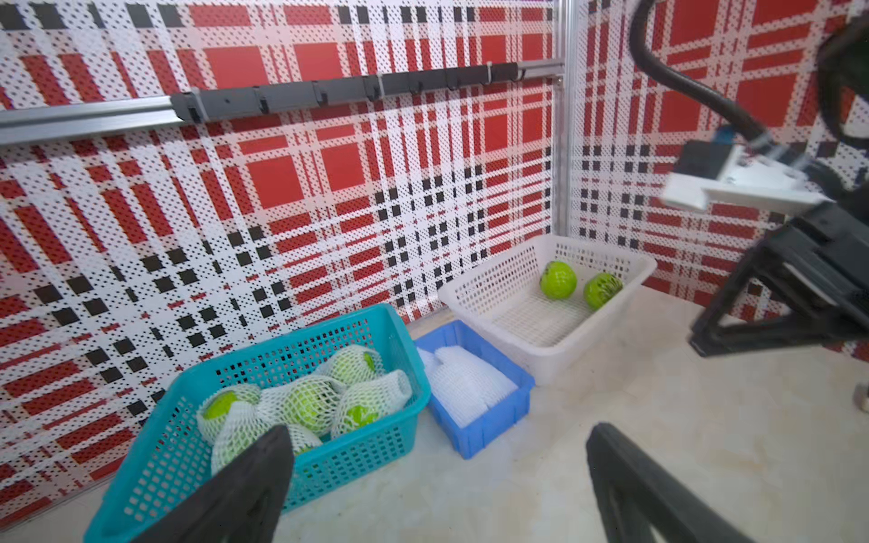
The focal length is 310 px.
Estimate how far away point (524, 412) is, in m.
0.441
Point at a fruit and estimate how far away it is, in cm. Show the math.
Position in the image: (559, 278)
Opposite edges: (551, 298), (565, 264)
Apparent size = √((565 - 551)² + (298 - 264)²) = 37 px
Physical size ≈ 7.5 cm
Distance from the camera = focal length × physical size / apparent size = 310 × 7.5 / 37 = 62.8 cm
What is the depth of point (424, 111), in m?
0.608
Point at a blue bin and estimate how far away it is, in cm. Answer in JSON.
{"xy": [469, 438], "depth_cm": 38.3}
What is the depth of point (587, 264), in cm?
66.8
